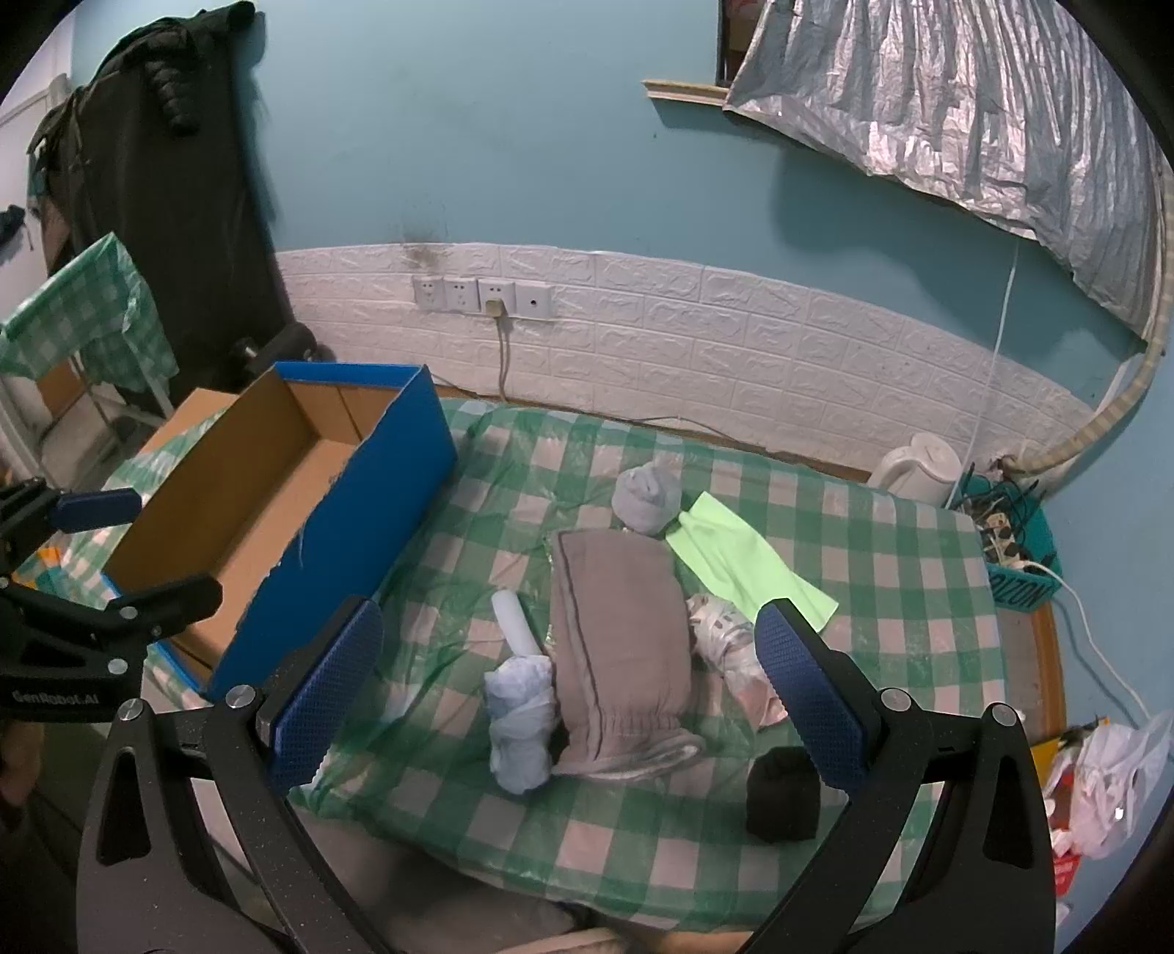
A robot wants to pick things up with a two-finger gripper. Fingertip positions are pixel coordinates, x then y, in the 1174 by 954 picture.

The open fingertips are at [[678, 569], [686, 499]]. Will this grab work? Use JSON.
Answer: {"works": false, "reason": "slips"}

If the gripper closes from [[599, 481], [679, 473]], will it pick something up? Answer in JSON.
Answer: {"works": false, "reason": "slips"}

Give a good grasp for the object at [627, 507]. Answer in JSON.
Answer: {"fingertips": [[601, 492], [692, 509]]}

